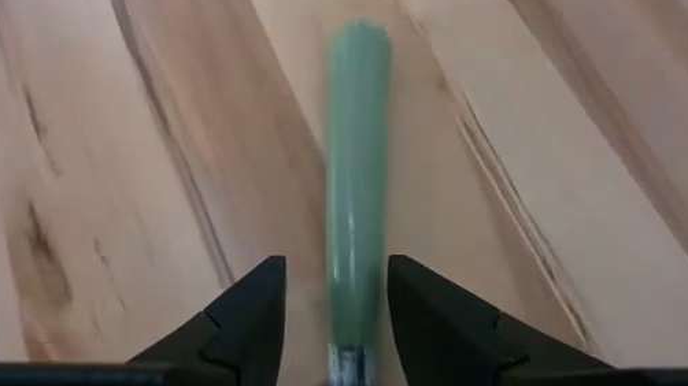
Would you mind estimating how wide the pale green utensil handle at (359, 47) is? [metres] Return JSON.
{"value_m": 0.013}
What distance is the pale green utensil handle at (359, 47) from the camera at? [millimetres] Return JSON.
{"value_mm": 111}
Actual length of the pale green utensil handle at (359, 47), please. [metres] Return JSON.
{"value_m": 0.079}
